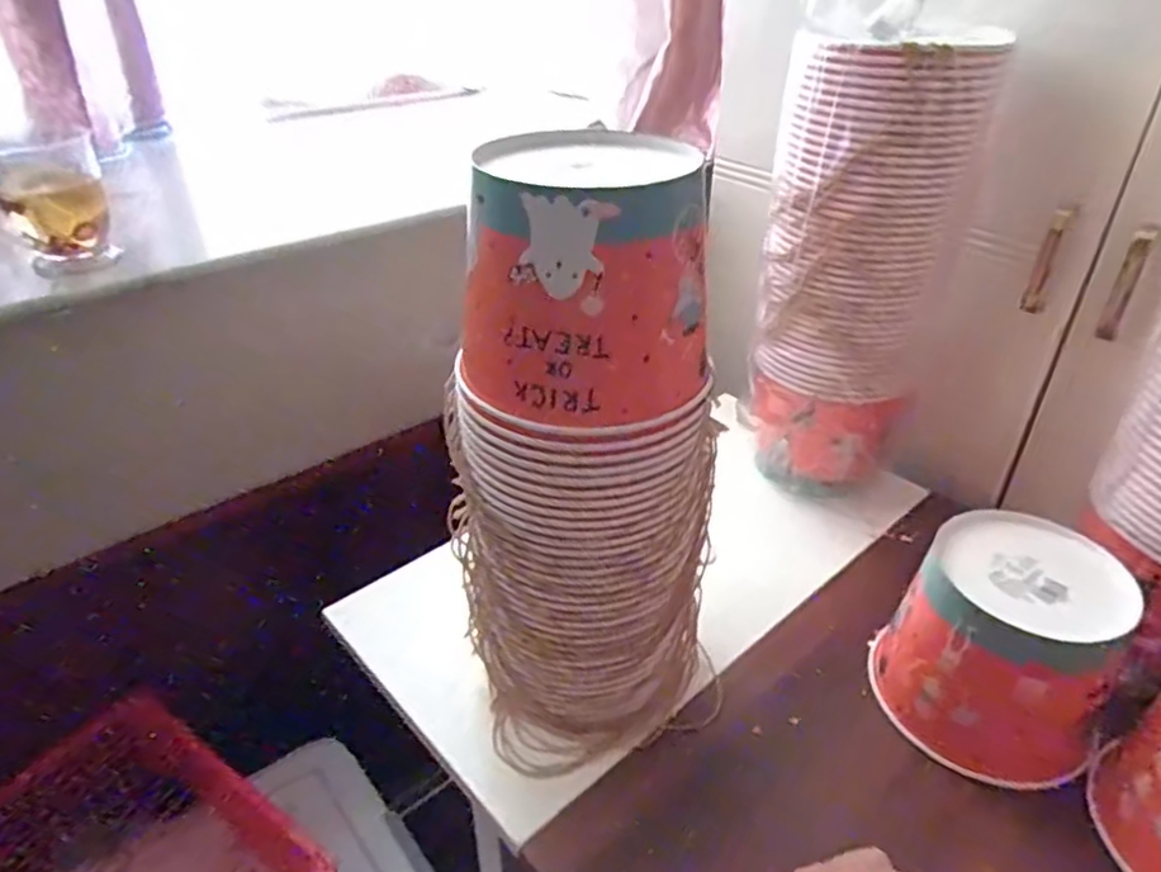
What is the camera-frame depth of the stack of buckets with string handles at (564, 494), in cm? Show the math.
Edge pixels: (568, 132), (597, 758)
Real span parallel to the image plane ≈ 42.0 cm
Span in the image = √((597 − 568)² + (758 − 132)²) = 627 px
Focal length ≈ 750 px
Depth = focal length × real span / span in the image = 750 × 42.0 / 627 = 50.2 cm
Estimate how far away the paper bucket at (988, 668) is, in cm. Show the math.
Edge pixels: (1047, 519), (954, 772)
Real span parallel to the image plane ≈ 19.9 cm
Span in the image = √((1047 − 954)² + (772 − 519)²) = 270 px
Depth = focal length × real span / span in the image = 750 × 19.9 / 270 = 55.3 cm
